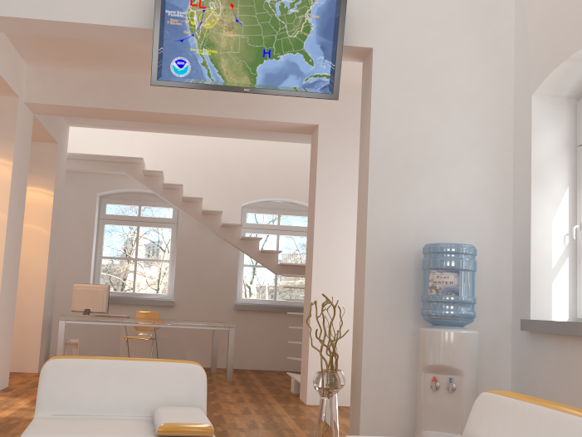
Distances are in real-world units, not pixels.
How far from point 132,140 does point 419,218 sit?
7206 mm

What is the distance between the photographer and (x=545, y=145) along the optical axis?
540cm

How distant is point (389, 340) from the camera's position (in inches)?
213

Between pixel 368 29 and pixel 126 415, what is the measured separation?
3376 mm

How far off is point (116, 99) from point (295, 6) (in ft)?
10.2

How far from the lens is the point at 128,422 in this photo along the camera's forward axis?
3805 mm

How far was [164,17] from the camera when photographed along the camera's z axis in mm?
5262

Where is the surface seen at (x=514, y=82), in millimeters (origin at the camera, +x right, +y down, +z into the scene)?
(1726, -1051, 5753)

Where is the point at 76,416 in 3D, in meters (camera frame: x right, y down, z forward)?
(-1.13, 1.05, 3.86)

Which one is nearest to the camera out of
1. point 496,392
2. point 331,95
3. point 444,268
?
point 496,392

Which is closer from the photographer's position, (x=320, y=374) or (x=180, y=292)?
(x=320, y=374)

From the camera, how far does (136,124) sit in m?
10.1

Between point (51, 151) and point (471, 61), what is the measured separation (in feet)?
19.7

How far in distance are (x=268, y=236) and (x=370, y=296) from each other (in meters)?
8.59

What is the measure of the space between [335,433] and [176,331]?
20.7 feet

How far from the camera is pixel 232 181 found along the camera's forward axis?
1185cm

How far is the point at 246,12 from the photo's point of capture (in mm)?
5323

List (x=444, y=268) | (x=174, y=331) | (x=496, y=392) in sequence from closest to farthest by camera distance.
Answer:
(x=496, y=392) < (x=444, y=268) < (x=174, y=331)

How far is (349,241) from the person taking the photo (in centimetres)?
795

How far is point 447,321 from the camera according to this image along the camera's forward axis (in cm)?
507

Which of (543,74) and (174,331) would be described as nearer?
(543,74)

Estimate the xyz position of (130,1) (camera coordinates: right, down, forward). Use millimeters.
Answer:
(-1193, -1617, 5433)

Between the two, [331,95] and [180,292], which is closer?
[331,95]
